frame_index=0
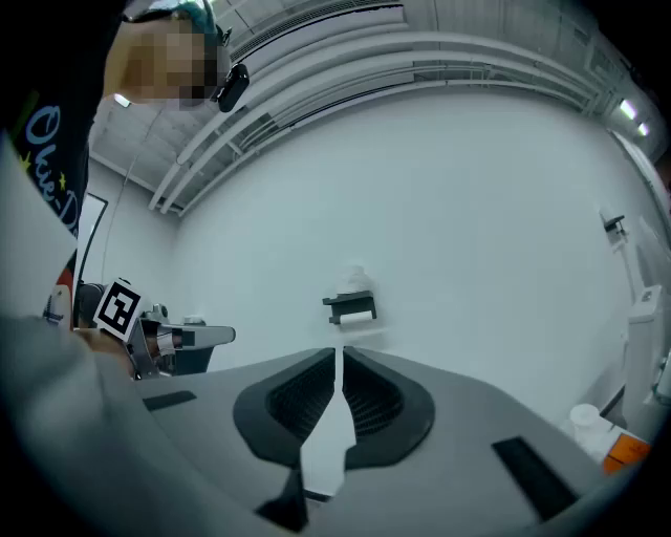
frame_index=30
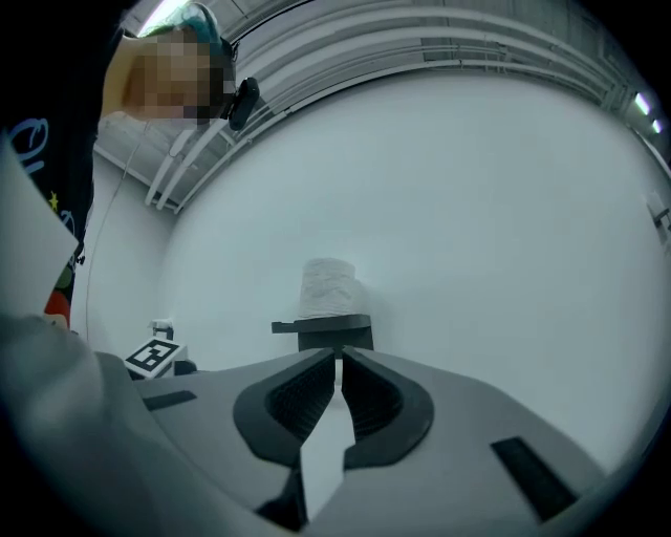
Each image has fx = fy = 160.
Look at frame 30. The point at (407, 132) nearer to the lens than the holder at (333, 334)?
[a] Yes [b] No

[b] No

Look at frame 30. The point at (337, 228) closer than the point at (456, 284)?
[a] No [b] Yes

[a] No

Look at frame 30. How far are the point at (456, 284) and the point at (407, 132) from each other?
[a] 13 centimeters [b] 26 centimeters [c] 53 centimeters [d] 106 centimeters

[c] 53 centimeters

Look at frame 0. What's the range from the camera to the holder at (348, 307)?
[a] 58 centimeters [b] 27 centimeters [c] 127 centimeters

[a] 58 centimeters

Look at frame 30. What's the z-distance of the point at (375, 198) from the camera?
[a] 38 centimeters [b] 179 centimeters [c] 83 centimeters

[a] 38 centimeters

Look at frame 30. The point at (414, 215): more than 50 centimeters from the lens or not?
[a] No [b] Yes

[a] No

